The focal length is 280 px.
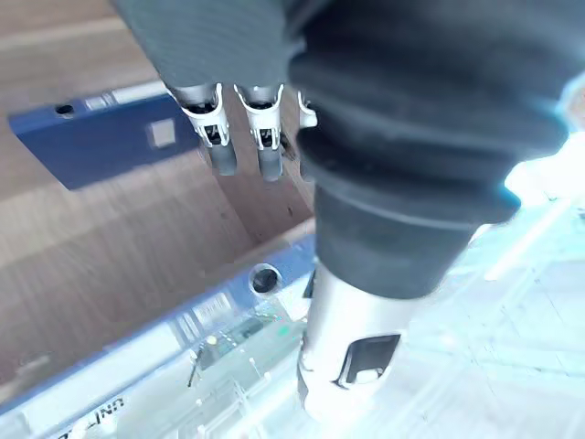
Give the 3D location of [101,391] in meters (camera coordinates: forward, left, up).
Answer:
(0.176, 0.127, -0.105)

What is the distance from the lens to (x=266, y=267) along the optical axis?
229mm

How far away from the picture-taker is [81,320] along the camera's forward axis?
0.416 m

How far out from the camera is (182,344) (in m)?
0.197

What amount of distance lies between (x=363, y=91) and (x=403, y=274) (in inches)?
1.50

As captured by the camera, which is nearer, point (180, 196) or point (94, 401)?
point (94, 401)

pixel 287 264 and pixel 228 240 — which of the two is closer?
pixel 287 264

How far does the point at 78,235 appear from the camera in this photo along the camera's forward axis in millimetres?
448

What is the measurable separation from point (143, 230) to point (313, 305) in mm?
494

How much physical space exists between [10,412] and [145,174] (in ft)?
1.411

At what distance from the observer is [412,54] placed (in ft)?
0.127

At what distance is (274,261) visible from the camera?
0.764ft

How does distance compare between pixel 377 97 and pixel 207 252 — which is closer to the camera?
pixel 377 97

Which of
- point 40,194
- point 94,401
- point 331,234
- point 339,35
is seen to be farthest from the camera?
point 40,194

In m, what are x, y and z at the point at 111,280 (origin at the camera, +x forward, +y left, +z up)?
(0.447, 0.305, -0.087)

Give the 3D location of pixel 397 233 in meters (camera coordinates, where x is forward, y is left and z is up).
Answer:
(0.054, -0.018, -0.001)

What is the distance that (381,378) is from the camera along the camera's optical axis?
102 mm

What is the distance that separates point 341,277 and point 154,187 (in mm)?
539

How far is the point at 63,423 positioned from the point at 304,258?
189 millimetres

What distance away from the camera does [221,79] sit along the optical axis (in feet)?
0.204

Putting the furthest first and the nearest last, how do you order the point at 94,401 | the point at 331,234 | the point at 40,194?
the point at 40,194, the point at 94,401, the point at 331,234

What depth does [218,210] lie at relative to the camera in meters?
0.546
